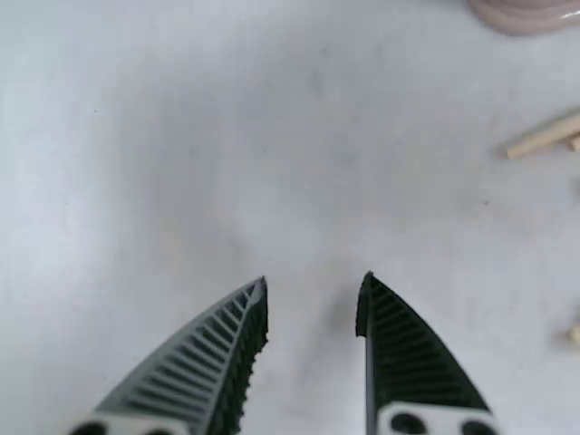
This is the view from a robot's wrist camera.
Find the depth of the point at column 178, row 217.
0.19 meters
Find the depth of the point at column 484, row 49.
0.16 meters
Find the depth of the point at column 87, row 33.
0.22 meters
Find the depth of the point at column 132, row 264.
0.20 meters
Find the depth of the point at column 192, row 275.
0.19 meters
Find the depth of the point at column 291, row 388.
0.17 meters
